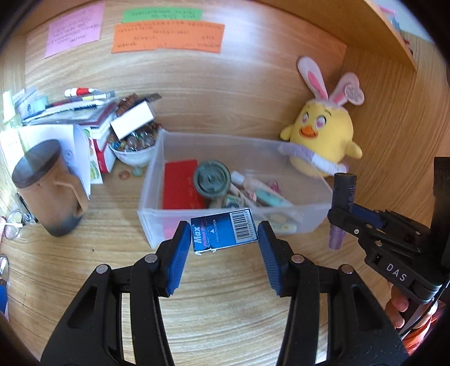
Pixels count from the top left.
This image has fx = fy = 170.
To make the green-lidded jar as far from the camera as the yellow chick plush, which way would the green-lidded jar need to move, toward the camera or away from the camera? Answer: away from the camera
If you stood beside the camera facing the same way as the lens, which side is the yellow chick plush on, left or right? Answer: right
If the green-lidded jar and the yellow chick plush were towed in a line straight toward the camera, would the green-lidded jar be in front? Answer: yes
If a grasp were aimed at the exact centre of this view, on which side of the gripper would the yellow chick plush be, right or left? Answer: right
